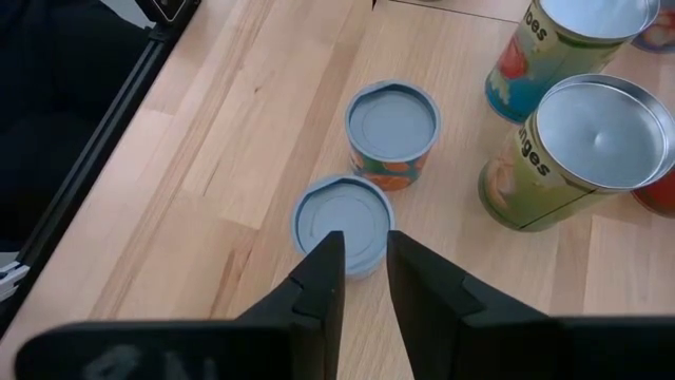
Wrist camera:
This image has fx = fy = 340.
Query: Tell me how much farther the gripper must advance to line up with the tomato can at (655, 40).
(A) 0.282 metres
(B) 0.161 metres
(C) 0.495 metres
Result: (A) 0.282 metres
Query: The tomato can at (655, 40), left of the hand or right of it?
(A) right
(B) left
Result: (A) right
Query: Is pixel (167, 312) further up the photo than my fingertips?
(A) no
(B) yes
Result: (A) no
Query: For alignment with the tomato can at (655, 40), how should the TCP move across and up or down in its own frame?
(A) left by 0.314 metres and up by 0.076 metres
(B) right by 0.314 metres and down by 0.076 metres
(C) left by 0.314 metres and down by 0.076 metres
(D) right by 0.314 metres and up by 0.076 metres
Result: (D) right by 0.314 metres and up by 0.076 metres
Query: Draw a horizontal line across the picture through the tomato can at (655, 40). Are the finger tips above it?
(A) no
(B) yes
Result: (A) no
